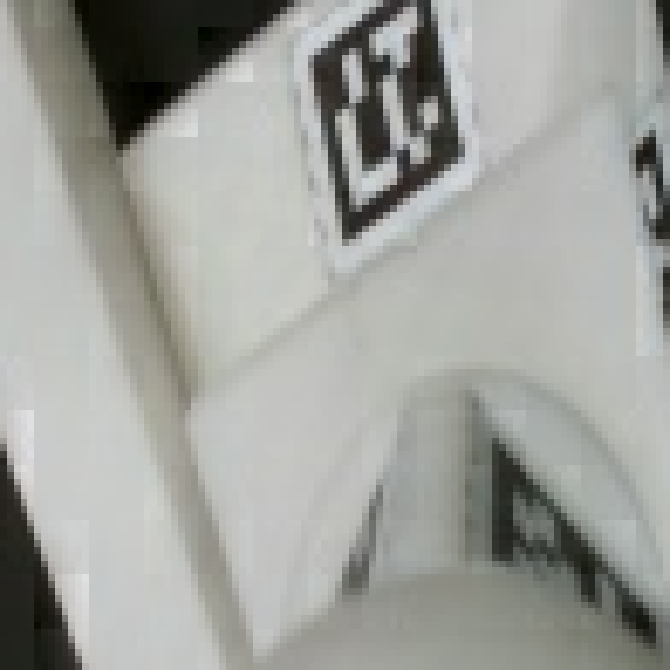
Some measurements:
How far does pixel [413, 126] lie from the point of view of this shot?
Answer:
Around 17.0 centimetres.
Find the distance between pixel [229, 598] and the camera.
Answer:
Its depth is about 18.3 centimetres.
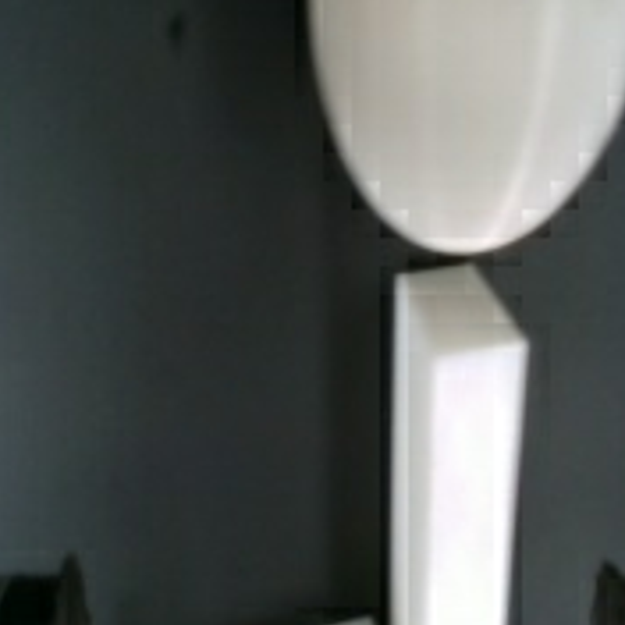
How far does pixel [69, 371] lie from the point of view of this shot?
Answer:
Around 14.1 centimetres.
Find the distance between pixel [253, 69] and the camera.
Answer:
Its depth is about 13.2 centimetres.
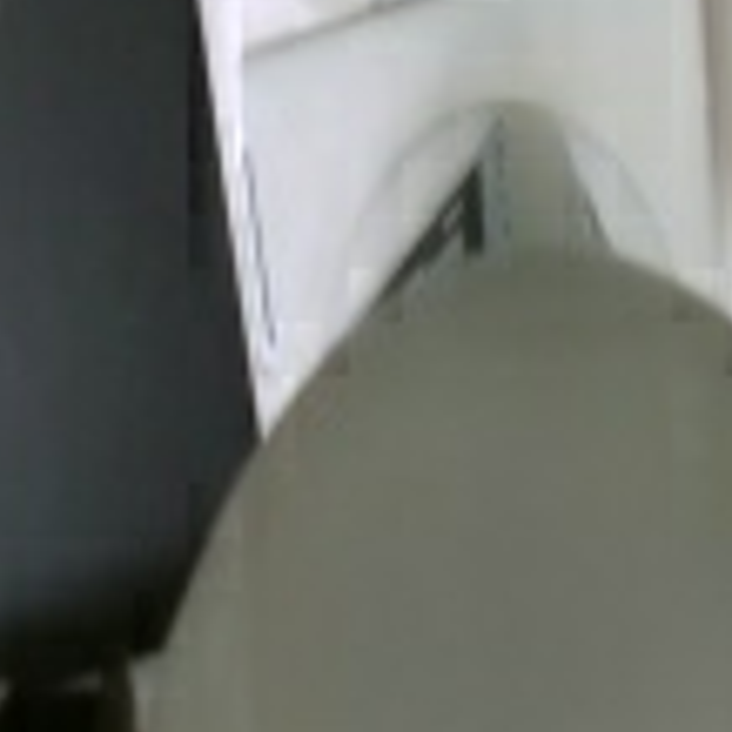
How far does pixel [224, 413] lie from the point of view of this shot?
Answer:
Around 20.1 centimetres.
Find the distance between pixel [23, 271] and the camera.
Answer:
Its depth is about 19.6 centimetres.
